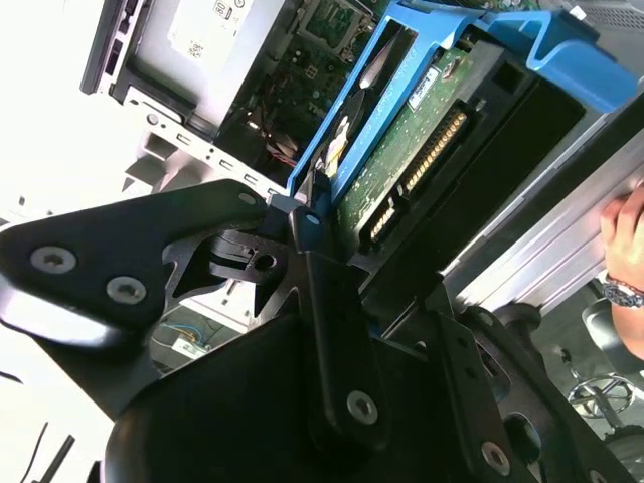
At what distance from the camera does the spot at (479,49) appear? 4 inches
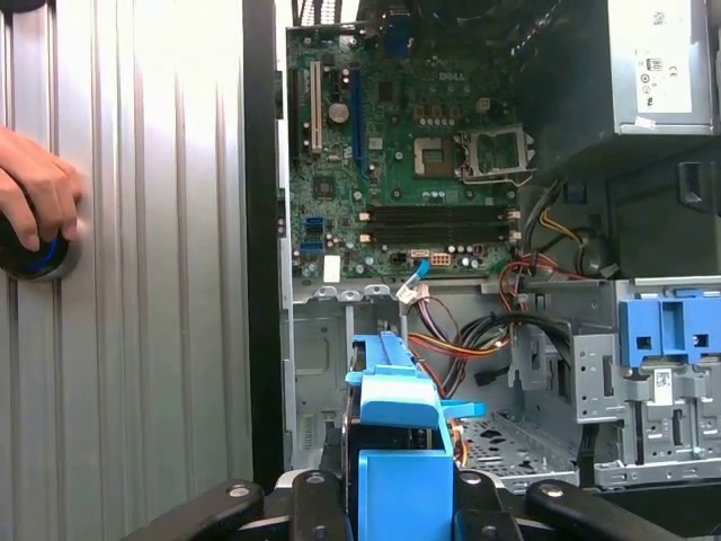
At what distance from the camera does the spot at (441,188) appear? 18 inches
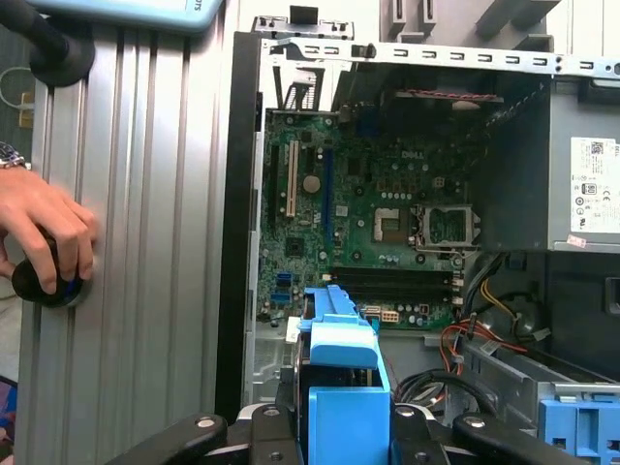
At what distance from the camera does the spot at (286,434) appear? 4 inches
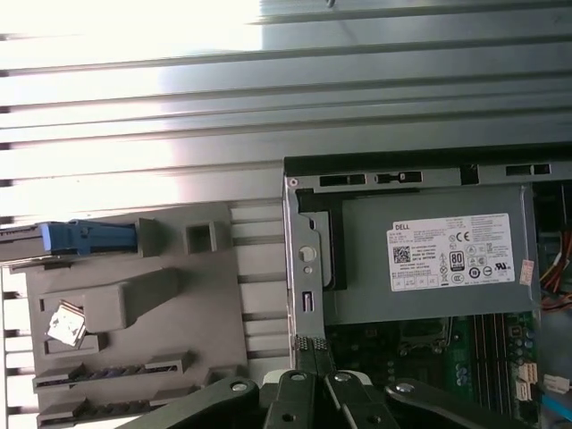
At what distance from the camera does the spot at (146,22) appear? 15 inches
